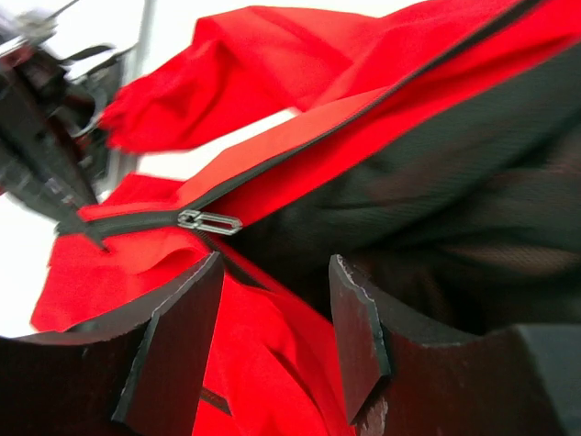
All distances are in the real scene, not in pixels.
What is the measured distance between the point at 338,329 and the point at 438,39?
0.646 ft

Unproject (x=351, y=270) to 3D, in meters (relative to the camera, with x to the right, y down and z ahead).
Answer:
(0.021, 0.018, 0.126)

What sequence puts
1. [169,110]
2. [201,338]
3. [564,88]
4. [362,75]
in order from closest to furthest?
1. [201,338]
2. [564,88]
3. [362,75]
4. [169,110]

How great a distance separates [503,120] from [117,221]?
21.9cm

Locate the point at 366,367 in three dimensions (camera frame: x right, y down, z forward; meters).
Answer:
(0.018, 0.035, 0.082)

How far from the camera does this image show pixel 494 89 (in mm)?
173

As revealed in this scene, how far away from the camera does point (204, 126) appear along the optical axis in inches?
15.68

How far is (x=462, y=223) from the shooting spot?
20.0cm

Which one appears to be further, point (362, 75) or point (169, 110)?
point (169, 110)

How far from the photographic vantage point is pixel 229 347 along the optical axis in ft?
0.639

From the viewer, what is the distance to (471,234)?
0.200 metres

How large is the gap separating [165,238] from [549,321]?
8.27 inches

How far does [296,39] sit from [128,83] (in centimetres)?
30.7

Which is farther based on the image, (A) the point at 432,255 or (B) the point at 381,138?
(A) the point at 432,255

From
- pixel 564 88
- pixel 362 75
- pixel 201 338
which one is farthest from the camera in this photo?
pixel 362 75

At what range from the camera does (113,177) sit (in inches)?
17.89

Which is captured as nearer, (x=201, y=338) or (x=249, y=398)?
(x=201, y=338)

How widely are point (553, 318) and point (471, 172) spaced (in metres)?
0.086

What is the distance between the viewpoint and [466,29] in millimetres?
220

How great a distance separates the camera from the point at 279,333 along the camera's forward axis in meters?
0.183

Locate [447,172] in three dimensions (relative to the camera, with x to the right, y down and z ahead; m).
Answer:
(0.080, -0.023, 0.183)

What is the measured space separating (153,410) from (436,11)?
12.18 inches

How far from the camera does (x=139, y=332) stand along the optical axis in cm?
7.1
